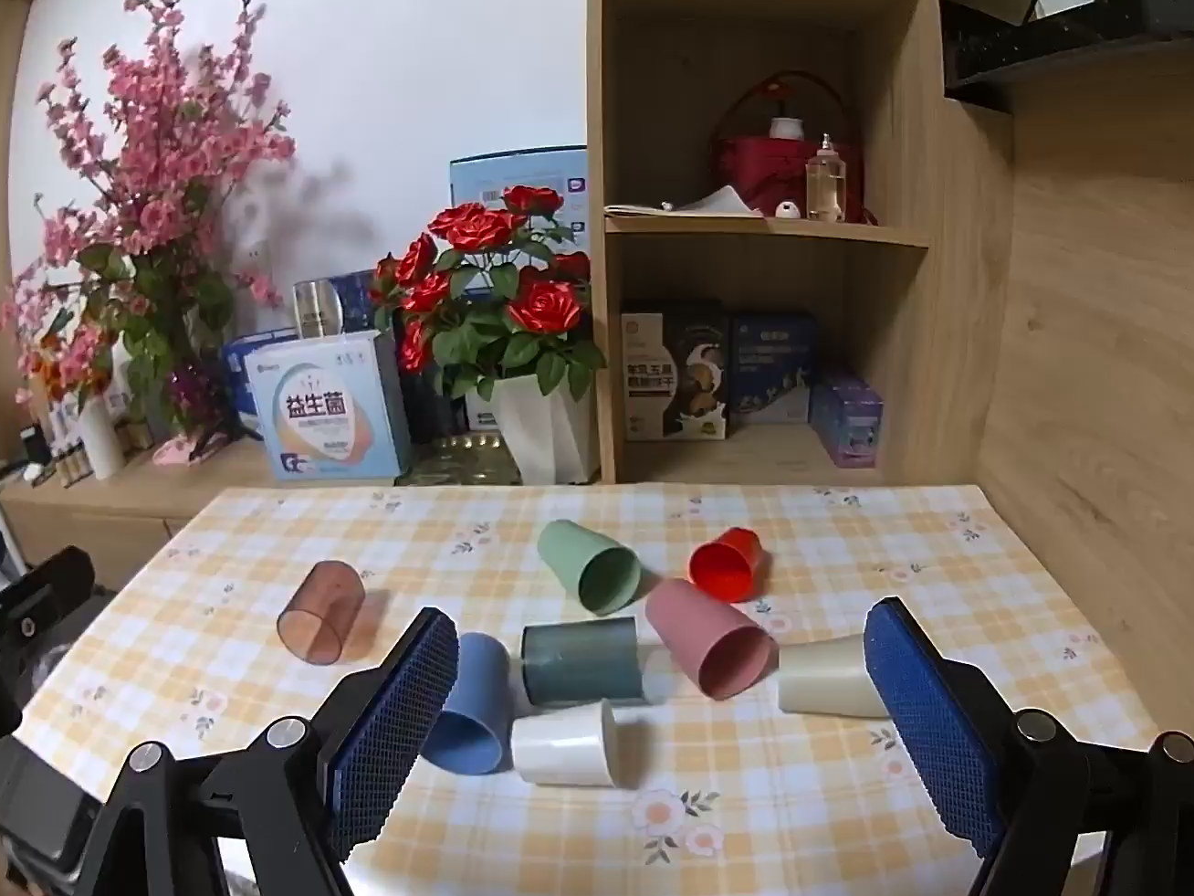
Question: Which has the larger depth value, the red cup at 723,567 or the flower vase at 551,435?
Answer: The flower vase.

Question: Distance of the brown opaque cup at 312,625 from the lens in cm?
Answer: 42.9 cm.

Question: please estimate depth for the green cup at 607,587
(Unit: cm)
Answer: 55.6 cm.

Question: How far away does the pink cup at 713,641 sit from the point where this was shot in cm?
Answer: 40.7 cm.

